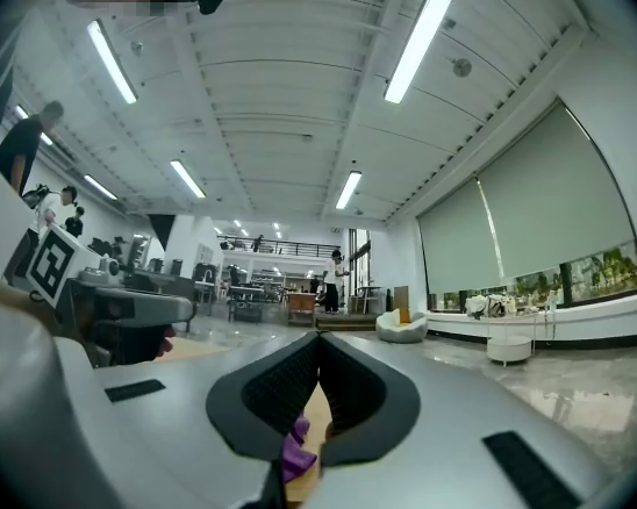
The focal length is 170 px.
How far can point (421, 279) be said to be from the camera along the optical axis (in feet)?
11.147

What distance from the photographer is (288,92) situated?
1.579 meters

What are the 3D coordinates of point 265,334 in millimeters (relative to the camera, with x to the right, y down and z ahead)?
(-907, 1373, 2831)

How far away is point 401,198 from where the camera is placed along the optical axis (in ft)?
11.914

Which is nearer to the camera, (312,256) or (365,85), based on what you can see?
(365,85)

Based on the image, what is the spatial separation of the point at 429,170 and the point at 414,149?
66.0 cm

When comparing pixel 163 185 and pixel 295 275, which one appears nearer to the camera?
pixel 163 185

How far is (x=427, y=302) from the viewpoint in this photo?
3.275 m

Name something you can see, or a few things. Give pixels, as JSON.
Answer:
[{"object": "cloth", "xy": [299, 444]}]

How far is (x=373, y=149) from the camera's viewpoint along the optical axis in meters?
2.376

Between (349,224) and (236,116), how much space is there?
11.680 feet

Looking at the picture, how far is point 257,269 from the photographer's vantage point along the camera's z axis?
543.6cm

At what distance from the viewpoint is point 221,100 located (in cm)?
160.0

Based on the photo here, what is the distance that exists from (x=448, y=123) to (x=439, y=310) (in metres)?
3.223

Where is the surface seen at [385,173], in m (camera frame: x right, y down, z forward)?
(1.229, -1.478, 2.909)

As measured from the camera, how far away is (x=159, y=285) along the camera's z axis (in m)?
1.680

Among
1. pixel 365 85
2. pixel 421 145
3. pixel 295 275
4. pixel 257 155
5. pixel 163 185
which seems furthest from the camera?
pixel 295 275

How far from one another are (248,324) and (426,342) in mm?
3336
